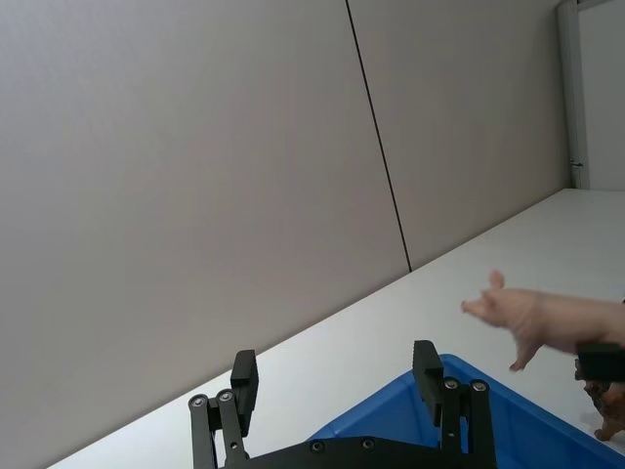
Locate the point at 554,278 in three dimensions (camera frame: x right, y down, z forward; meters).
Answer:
(0.330, 0.069, 0.525)

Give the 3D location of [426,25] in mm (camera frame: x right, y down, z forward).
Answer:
(173, -313, 590)

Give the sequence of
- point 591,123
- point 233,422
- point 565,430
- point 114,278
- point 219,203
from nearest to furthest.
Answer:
point 233,422 → point 565,430 → point 114,278 → point 219,203 → point 591,123

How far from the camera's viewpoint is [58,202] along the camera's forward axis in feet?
1.35

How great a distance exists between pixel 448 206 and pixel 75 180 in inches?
22.04

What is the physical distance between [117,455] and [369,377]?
29.6 cm

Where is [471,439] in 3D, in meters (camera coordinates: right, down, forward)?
(0.055, 0.074, 0.134)

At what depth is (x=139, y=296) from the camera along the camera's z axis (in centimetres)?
46.1

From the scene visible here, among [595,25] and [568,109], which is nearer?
[595,25]

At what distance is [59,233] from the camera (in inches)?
16.33

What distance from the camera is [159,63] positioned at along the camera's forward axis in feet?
1.45

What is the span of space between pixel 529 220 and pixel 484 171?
0.13 m

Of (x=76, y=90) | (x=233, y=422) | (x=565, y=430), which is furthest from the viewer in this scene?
(x=76, y=90)

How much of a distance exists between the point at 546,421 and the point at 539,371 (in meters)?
0.15

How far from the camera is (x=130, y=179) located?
0.44 metres

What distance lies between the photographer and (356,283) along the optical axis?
0.61 meters

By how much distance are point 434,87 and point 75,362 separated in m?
0.63

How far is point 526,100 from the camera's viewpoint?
27.95 inches

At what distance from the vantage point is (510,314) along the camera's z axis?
8.34 inches

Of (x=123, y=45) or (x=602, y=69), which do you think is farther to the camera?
(x=602, y=69)

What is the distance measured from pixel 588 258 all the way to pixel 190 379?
580 millimetres

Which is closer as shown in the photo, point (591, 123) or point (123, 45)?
point (123, 45)

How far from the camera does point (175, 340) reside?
489 mm
